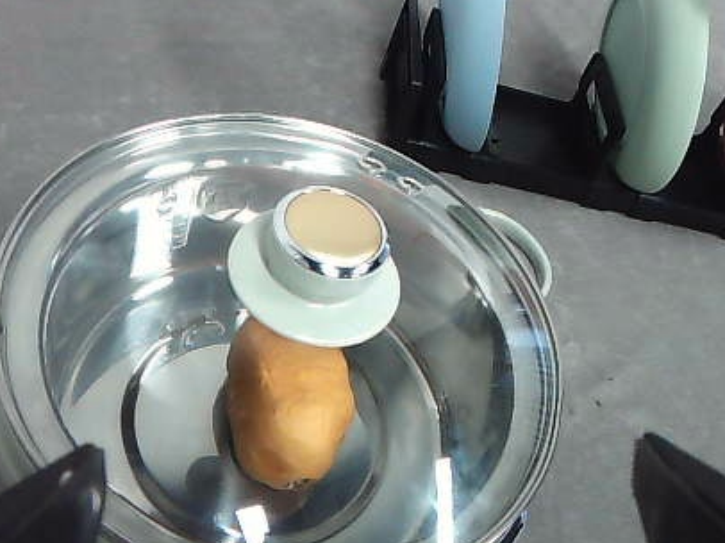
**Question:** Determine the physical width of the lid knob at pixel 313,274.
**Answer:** 6.0 cm

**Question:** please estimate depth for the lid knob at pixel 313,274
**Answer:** 29.8 cm

